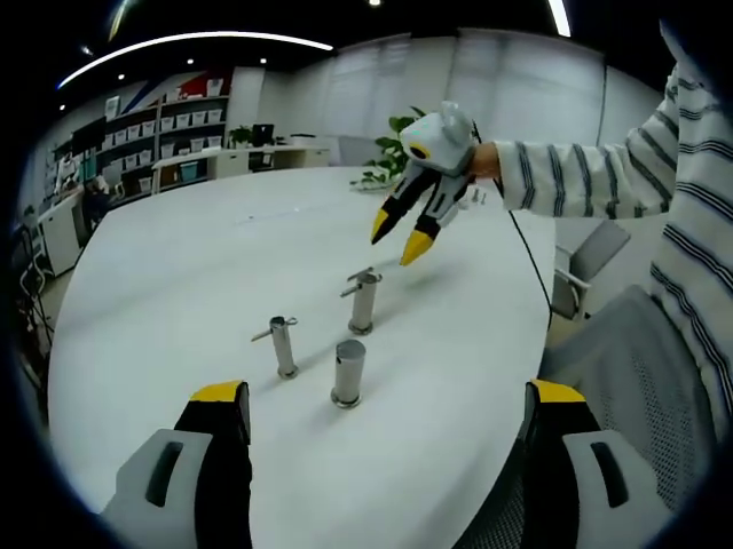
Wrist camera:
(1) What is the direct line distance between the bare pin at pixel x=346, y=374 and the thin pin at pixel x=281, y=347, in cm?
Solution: They're about 5.6 cm apart.
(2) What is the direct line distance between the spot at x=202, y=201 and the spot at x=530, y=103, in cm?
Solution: They're about 273.9 cm apart.
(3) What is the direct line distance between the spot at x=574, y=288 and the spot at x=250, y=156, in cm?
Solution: They're about 438.6 cm apart.
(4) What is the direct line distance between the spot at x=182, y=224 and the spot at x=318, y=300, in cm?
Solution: They're about 42.2 cm apart.
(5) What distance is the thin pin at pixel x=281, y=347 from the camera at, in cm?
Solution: Depth: 17.0 cm.
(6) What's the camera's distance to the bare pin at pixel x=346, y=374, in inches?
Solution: Looks like 6.2 in.
